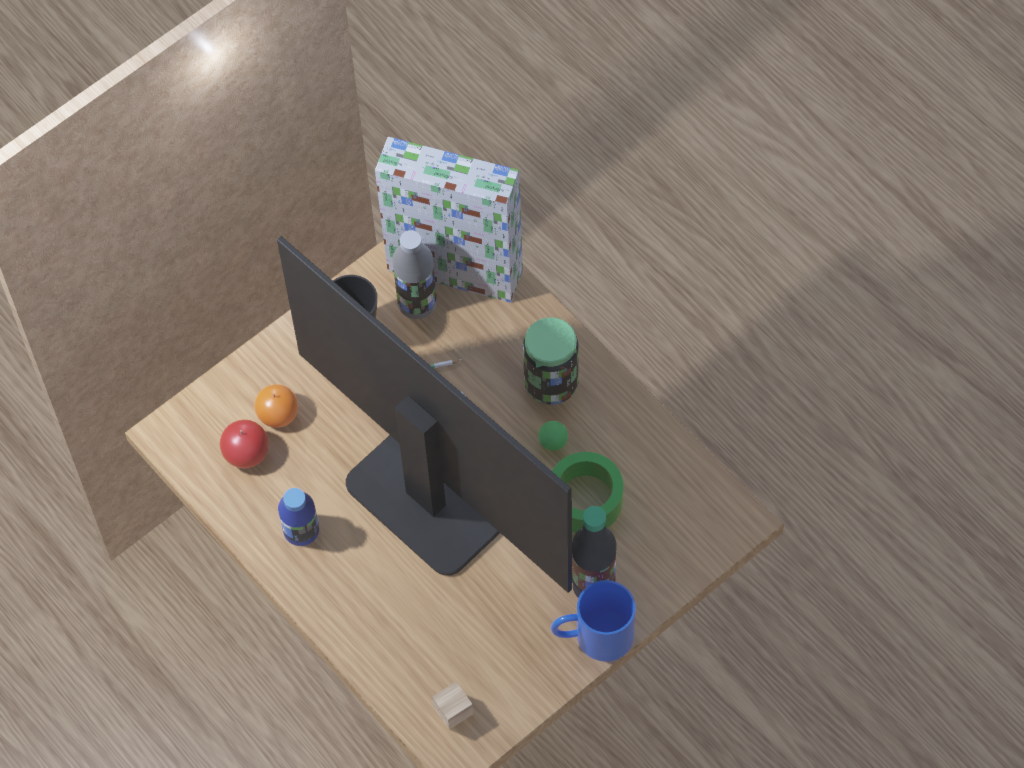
* **3D dist point (205, 231) to the ball located at (553, 435):** 0.69 metres
* **the jar located at (551, 361) depth estimate:** 3.89 metres
* **sensor-to-point (418, 307) distance:** 4.04 metres
